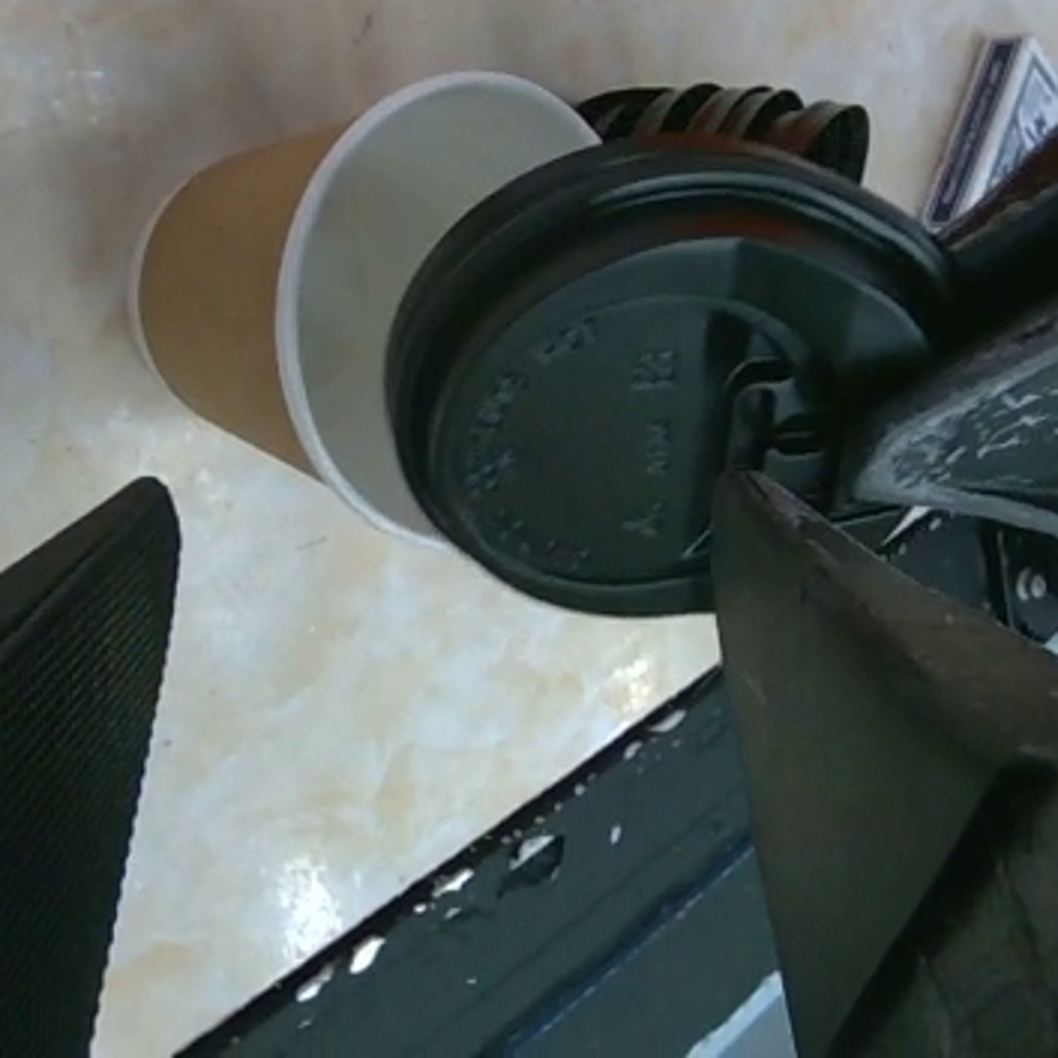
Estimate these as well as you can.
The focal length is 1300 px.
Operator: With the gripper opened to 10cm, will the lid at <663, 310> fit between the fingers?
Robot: yes
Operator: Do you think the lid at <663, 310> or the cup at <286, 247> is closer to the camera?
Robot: the lid
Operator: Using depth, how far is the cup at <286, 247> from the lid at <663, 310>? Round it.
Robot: about 0.07m
